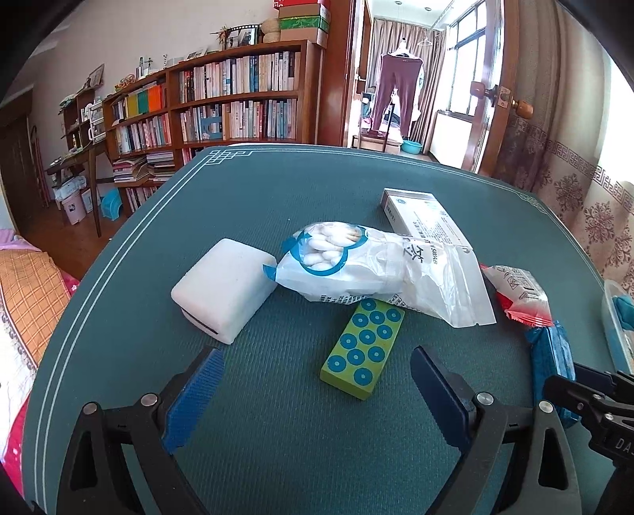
Is the surface at (159,129) further back in the scene than the surface at (256,466)? Yes.
Camera-to-surface at (471,202) range? 30.3 cm.
How far from the camera would you say the surface at (524,227) is? 28.0 cm.
Determine the distance from the surface at (524,227) to the surface at (159,129). 178.8 cm.
distance from camera to the surface at (439,198)? 29.6 cm.
Looking at this photo, what's the depth of the surface at (268,484)? 8.5 cm.
